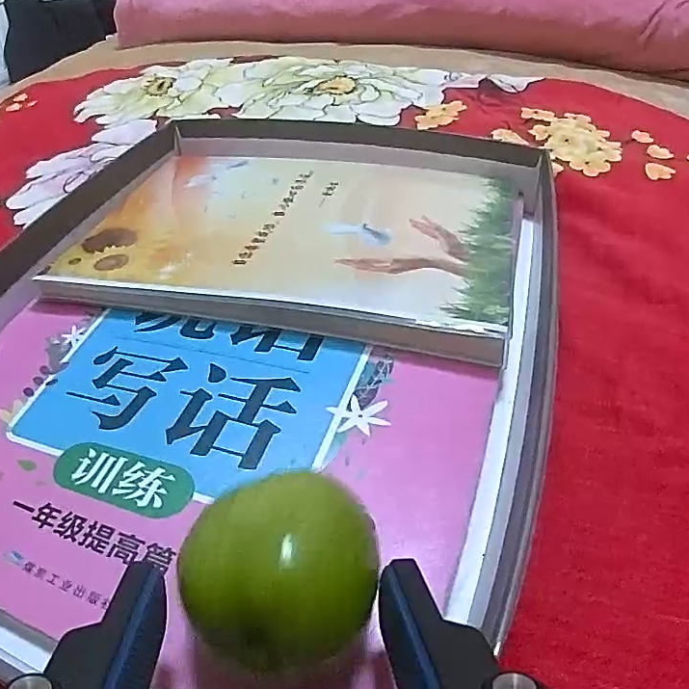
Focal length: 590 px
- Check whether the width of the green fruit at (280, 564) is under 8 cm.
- yes
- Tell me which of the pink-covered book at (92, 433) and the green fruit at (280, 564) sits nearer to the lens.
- the green fruit
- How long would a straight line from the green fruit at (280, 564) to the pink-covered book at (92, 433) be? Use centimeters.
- 11.8 cm
